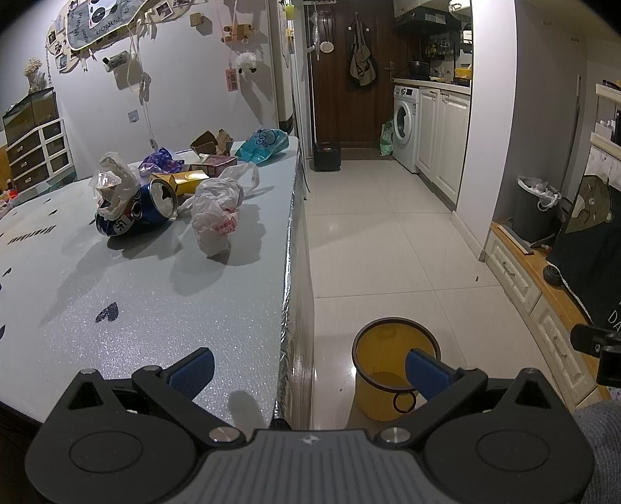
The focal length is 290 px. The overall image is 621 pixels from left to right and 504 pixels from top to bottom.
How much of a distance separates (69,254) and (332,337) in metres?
0.946

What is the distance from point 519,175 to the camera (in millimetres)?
1069

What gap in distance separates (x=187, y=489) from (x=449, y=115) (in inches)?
83.24

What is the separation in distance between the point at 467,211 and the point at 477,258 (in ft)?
1.032

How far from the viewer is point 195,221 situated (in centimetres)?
24.2

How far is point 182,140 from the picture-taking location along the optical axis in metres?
1.079

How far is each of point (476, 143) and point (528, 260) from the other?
735 mm

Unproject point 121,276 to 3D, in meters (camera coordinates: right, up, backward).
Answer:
(-0.192, 0.007, -0.249)

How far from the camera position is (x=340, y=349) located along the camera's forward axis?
106.0 centimetres

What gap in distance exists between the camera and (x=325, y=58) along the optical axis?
7.686ft

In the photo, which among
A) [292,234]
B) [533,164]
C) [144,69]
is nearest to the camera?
[292,234]

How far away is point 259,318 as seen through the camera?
195mm

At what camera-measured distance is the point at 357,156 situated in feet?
9.439

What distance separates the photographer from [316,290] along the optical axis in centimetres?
132.0

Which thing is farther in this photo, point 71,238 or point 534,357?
point 534,357

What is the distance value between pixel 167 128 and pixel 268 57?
0.532 metres

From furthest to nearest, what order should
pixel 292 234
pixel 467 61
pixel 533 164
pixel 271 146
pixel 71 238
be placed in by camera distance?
pixel 467 61
pixel 533 164
pixel 271 146
pixel 71 238
pixel 292 234

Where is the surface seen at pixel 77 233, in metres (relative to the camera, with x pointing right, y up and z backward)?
(-0.378, 0.080, -0.352)

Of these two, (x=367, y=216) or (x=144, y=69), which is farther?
(x=367, y=216)

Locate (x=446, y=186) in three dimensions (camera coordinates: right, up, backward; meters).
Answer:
(0.969, 0.688, -1.816)

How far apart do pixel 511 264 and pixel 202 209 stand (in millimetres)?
1382

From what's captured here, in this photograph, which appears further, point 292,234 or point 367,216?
point 367,216

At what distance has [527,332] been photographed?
1.019 m
